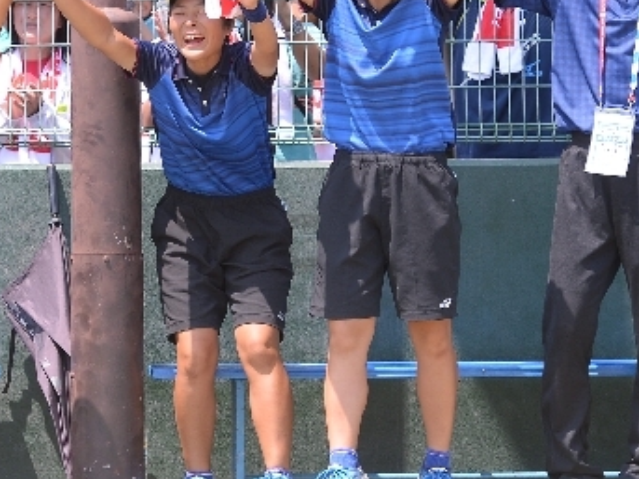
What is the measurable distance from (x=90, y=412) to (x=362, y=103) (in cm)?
140

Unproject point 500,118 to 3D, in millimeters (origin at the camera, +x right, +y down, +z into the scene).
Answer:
(653, -438, 17176)

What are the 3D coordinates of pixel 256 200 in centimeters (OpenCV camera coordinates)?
(-21, -13, 1577)

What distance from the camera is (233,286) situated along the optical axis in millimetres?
15692

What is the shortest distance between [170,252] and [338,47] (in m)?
0.88

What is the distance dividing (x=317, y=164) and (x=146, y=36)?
819 mm

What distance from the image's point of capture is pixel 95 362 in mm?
15887

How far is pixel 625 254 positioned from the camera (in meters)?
15.6

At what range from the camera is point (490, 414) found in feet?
55.8

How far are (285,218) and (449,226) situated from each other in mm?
633

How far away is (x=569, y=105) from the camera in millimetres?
15828

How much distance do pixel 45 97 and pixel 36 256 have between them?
0.84 meters

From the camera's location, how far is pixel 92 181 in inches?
624

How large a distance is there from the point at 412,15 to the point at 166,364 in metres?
1.84

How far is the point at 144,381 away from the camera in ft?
54.4

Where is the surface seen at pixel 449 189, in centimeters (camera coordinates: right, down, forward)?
(43, -16, 1554)

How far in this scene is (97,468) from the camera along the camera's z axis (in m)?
15.8

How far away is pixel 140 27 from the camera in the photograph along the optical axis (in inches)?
630
